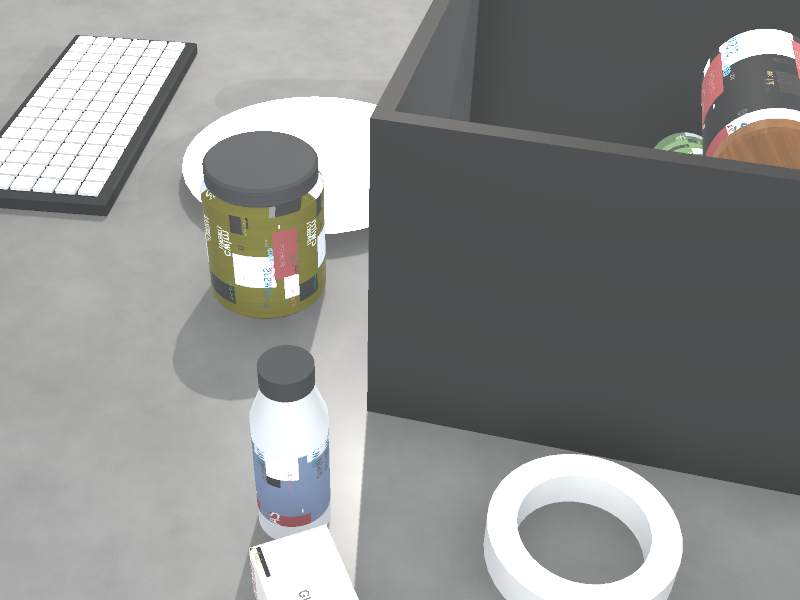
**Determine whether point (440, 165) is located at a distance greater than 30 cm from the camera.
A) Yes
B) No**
A

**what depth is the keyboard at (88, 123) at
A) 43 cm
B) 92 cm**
B

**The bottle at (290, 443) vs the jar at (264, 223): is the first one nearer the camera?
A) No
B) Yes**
B

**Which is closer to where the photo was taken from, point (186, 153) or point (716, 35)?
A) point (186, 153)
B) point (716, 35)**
B

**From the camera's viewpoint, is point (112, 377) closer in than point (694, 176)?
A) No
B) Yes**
A

